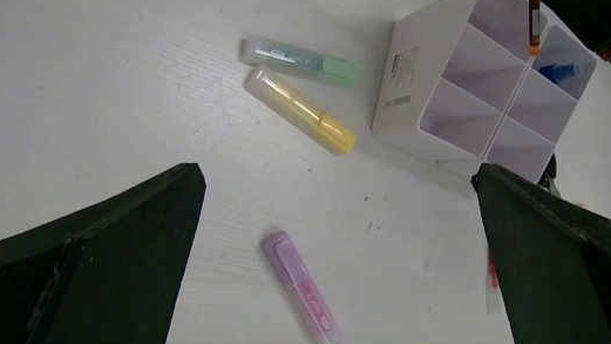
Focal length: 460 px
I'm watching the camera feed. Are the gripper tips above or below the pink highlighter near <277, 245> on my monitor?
above
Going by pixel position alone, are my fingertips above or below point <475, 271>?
above
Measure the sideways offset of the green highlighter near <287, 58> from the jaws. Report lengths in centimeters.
5.6 left
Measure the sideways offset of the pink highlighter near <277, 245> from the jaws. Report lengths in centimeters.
6.2 left
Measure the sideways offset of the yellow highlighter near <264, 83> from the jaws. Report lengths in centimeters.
7.5 left
